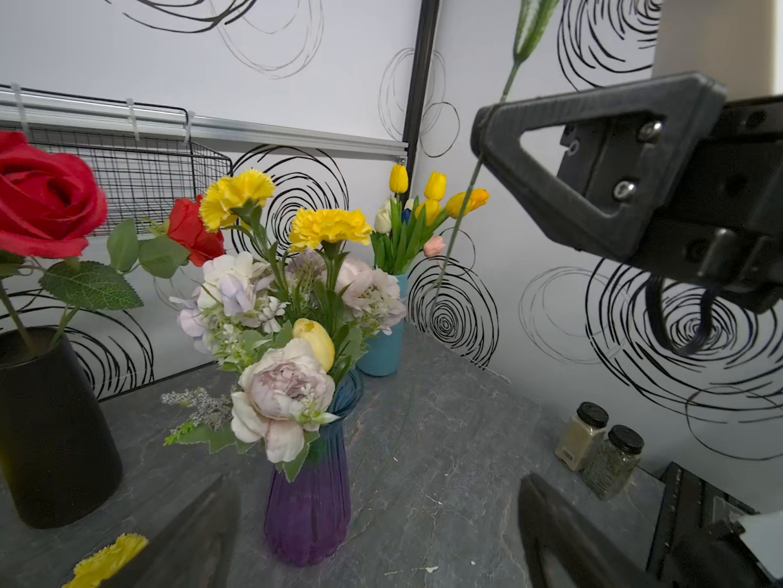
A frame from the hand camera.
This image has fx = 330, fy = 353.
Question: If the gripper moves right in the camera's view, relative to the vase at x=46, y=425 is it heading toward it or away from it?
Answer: away from it

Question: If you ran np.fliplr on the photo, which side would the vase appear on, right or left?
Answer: right

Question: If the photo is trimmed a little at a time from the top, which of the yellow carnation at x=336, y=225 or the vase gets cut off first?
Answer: the yellow carnation

